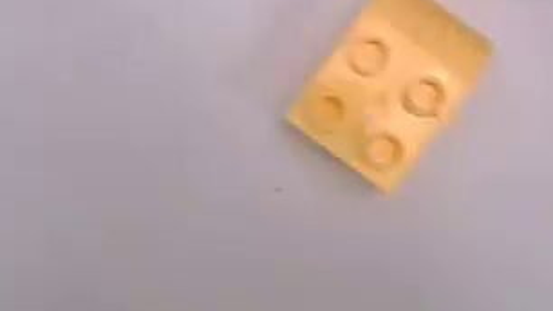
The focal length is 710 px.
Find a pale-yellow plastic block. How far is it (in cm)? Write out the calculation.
Pixel: (389, 89)
Opposite edges: (338, 158), (446, 11)
Size in the image = √((446 − 338)² + (158 − 11)²) = 182 px
Actual size ≈ 4.3 cm
Depth = focal length × actual size / size in the image = 710 × 4.3 / 182 = 16.8 cm
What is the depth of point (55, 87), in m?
0.187
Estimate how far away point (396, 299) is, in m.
0.188
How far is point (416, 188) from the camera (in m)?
0.187
